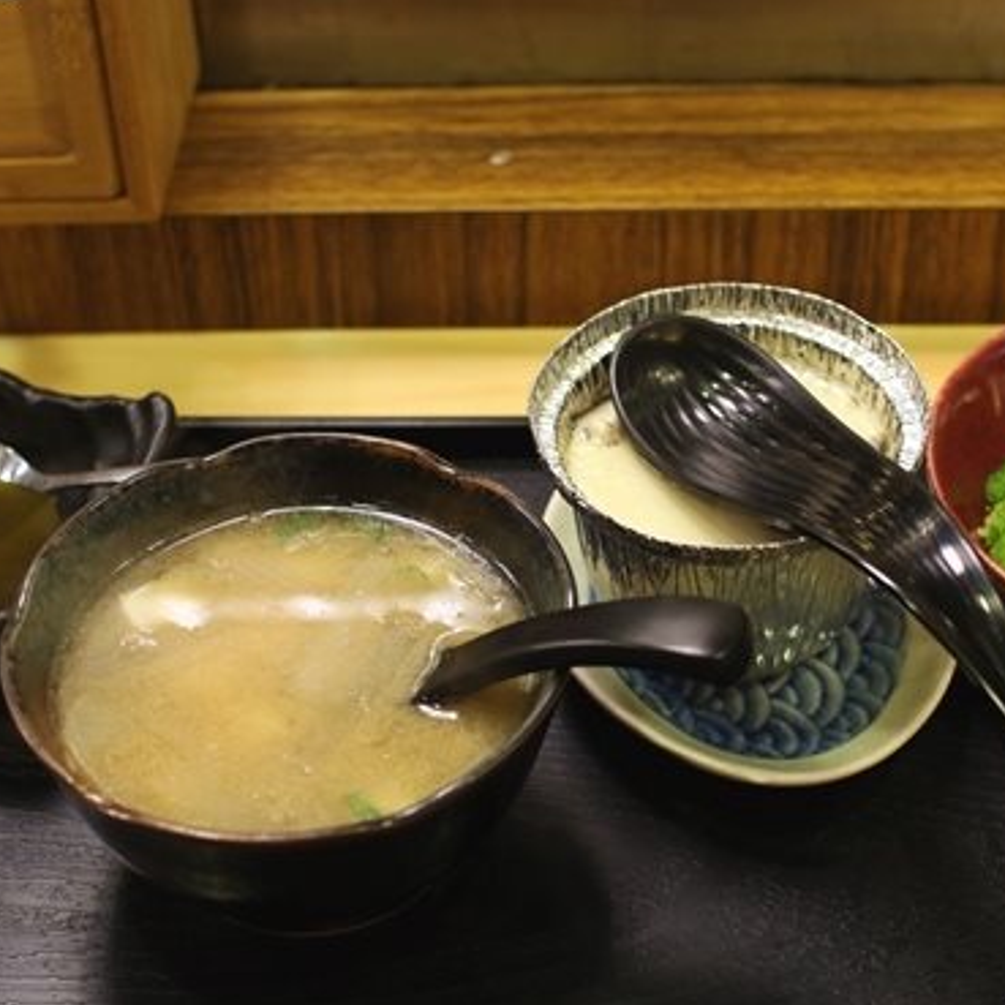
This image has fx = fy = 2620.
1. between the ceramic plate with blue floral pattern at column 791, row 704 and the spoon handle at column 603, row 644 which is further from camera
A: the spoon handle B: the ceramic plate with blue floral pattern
B
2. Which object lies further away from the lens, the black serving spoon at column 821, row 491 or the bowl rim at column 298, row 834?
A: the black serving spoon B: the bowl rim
A
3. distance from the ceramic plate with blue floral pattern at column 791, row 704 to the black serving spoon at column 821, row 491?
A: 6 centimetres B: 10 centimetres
A
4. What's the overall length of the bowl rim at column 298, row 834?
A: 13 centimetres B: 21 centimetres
A
